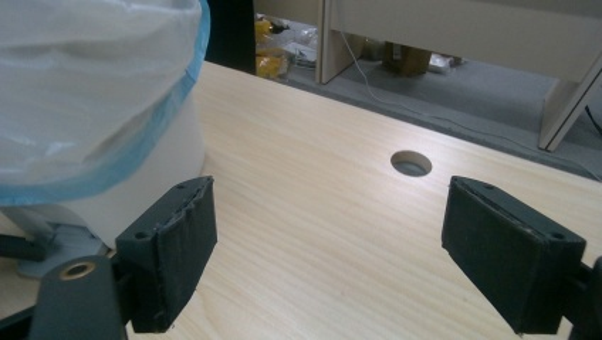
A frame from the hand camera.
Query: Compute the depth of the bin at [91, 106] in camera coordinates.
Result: 19.4 centimeters
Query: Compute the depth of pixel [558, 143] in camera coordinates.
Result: 147.9 centimeters
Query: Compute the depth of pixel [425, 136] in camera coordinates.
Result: 41.7 centimeters
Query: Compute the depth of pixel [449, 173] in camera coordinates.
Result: 36.4 centimeters
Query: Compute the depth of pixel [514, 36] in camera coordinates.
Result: 126.4 centimeters
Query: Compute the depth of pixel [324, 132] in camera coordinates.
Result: 42.4 centimeters
